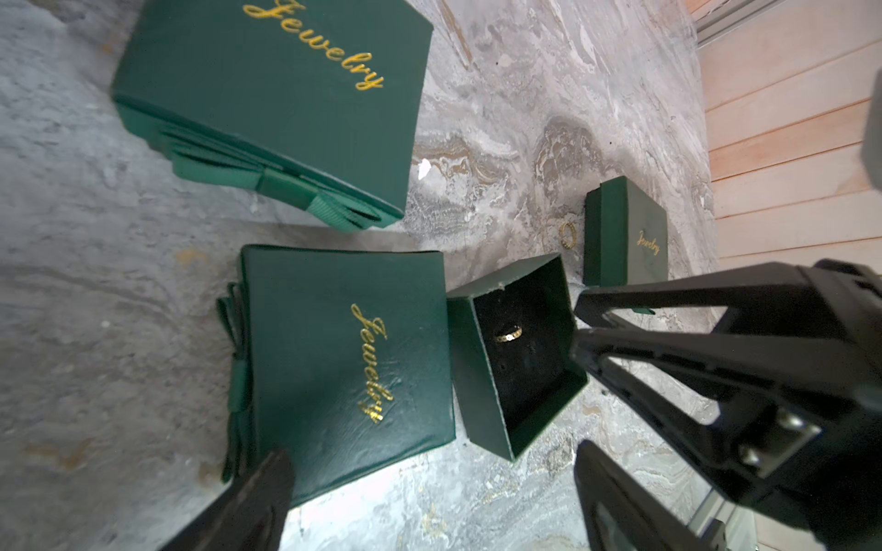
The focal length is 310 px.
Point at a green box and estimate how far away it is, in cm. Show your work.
Position in the image: (335, 320)
Edges: (231, 377), (449, 369)
Span in pixels = √((449 − 231)² + (377 − 369)²) = 218 px
Actual span ≈ 8.4 cm
Depth = focal length × actual span / span in pixels = 310 × 8.4 / 218 = 11.9 cm
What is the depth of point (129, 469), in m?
0.095
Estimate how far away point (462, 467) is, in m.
0.171
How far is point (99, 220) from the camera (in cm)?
9.5
